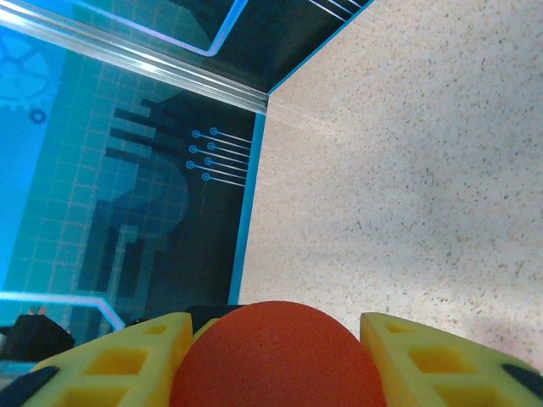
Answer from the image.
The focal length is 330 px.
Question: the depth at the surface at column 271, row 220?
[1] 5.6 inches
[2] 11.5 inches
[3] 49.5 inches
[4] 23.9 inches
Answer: 4

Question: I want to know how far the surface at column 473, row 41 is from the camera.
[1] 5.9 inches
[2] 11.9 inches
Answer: 2

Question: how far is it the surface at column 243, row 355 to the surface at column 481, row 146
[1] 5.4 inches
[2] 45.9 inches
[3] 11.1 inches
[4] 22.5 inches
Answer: 3

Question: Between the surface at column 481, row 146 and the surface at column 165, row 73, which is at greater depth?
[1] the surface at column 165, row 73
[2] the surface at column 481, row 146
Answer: 1

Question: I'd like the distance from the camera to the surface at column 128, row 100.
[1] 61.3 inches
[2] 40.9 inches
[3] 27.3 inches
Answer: 3

